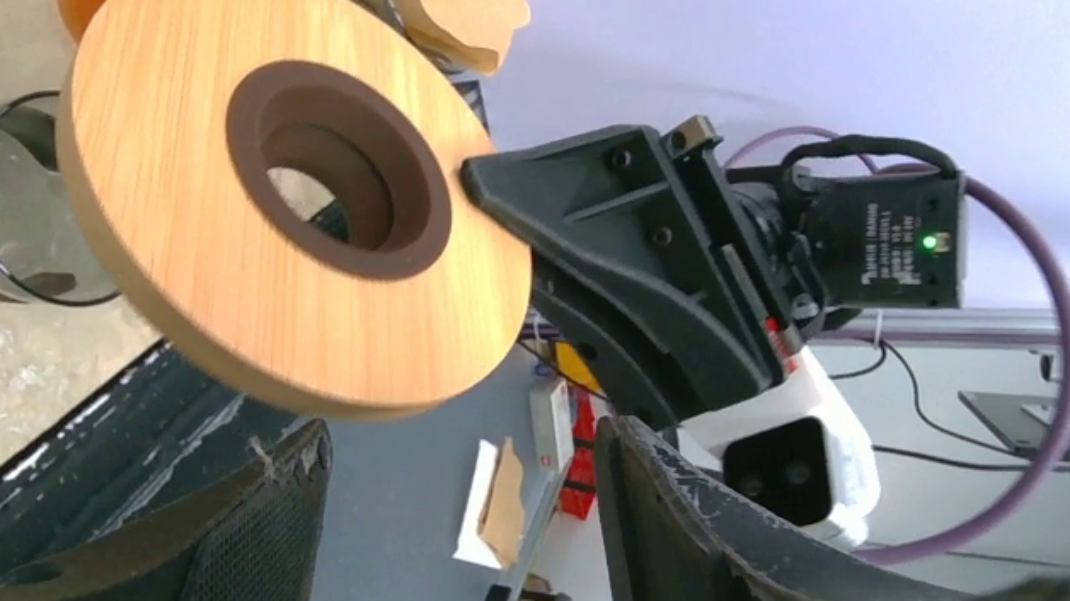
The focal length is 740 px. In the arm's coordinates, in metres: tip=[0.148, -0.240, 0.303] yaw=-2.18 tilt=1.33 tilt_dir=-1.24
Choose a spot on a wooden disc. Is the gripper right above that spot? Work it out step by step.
Wooden disc: pixel (346, 329)
Spot straight below the gripper: (388, 426)
Offset right in the image ≈ -0.007 m
Offset up in the image ≈ 0.020 m
Image right, in the arm's axes = (cos(yaw), sin(yaw)) = (cos(-2.18), sin(-2.18)) = (-0.572, -0.820)
Image up, in the arm's axes = (-sin(yaw), cos(yaw)) = (0.820, -0.572)
Move = offset right · image right + offset up · image up = -0.007 · (-0.572, -0.820) + 0.020 · (0.820, -0.572) = (0.020, -0.006) m
Goal = tip + move = (0.148, -0.240) + (0.020, -0.006) = (0.168, -0.246) m
Length of the move = √(0.020² + (-0.006)²) = 0.021 m
Lined up (within 0.02 m)? 0.021 ≥ 0.02, so no
